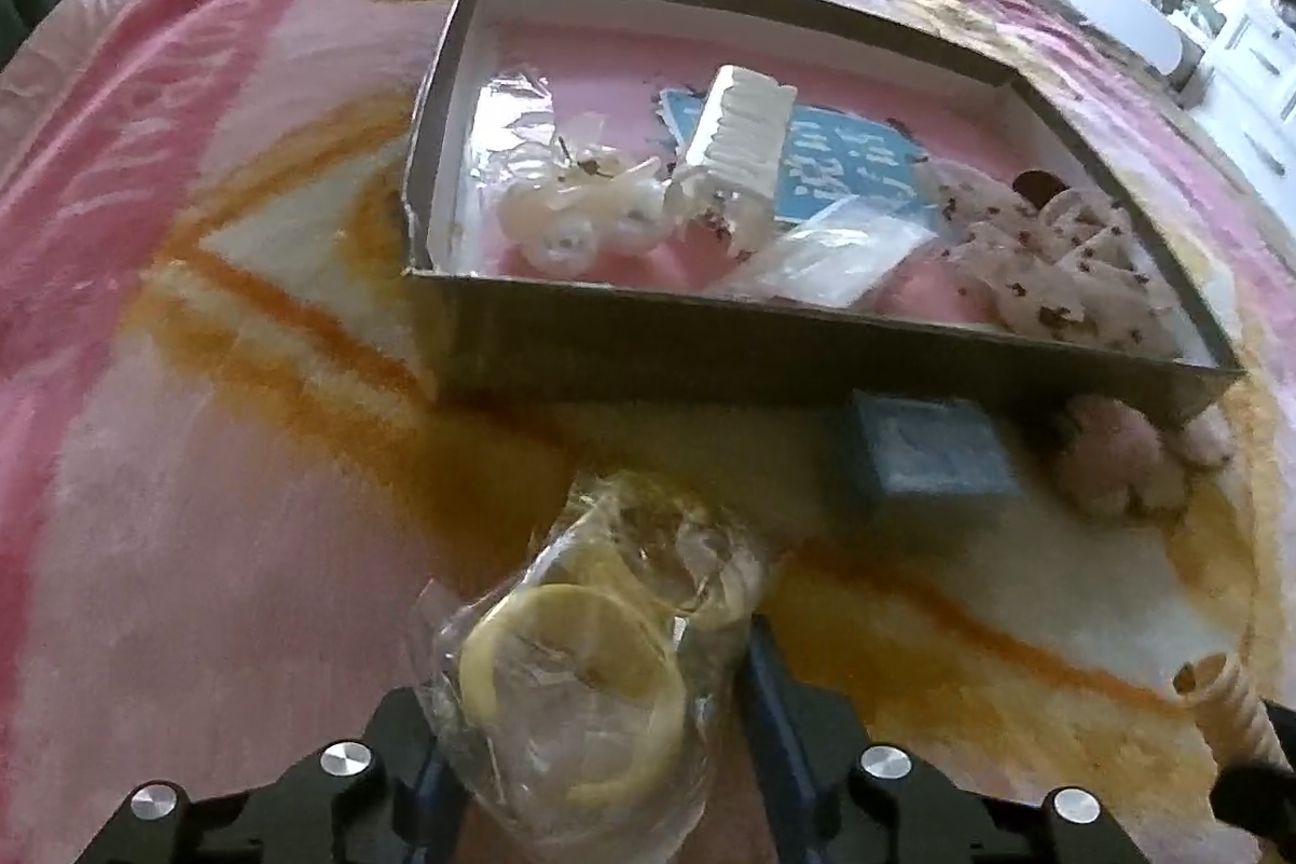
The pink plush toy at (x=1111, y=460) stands 2.7 cm high.
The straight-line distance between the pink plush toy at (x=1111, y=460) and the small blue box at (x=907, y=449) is 8.0 cm.
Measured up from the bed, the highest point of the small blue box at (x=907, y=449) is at 2.5 cm.
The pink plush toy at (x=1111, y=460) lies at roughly 15.0 cm from the camera.
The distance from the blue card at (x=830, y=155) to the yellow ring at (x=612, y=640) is 21.6 cm.
